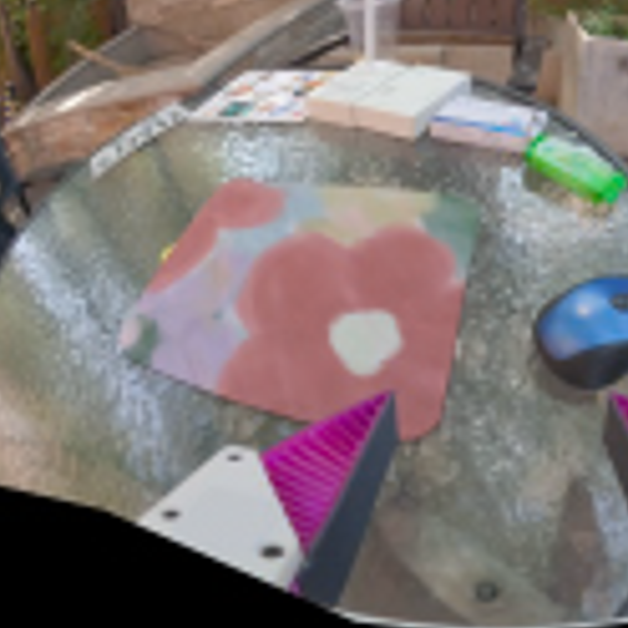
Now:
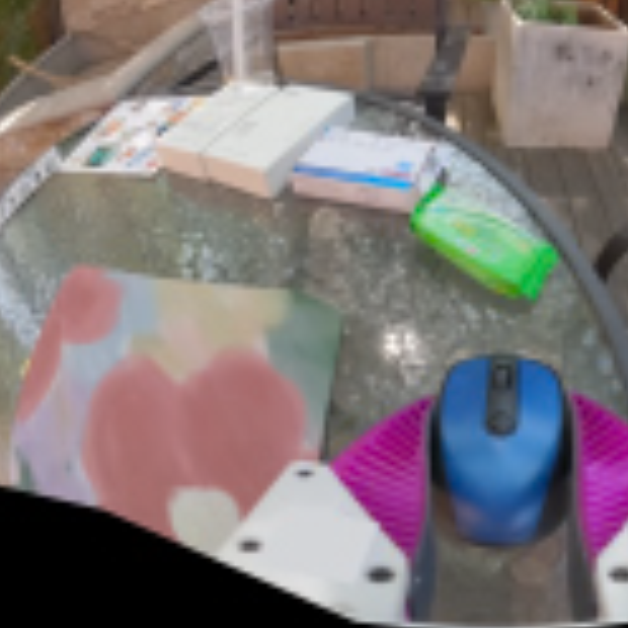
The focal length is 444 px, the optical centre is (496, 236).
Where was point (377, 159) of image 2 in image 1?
[496, 116]
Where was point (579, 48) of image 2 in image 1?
out of view
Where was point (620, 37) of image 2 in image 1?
out of view
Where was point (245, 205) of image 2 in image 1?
[388, 144]
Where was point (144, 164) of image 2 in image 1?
[290, 114]
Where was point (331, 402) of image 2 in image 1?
[473, 255]
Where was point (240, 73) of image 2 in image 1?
[370, 54]
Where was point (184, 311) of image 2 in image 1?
[349, 204]
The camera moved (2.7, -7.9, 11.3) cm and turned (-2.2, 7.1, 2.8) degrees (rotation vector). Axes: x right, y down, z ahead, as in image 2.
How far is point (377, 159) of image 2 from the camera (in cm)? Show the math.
Match in image 1: (496, 116)
Lens distortion: small
With the camera's turn undone = (496, 116) rotated by (2.2, -7.1, -2.8) degrees = (434, 98)
Shift in y = 98 - 159 = -61 px
Pixels from centre = 98 - 236 = -138 px
Depth = (focal length * move down - pixels from centre * move ahead) / shift = (444 * (-7.9) - (-138) * 11.3) / (-61) = (-3507.6 - (-1559.4)) / (-61) = -1948.2 / (-61) = 31.9 cm
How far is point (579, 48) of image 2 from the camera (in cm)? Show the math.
Match in image 1: out of view, so can't triangulate
Estimated depth ≈ 140.8 cm
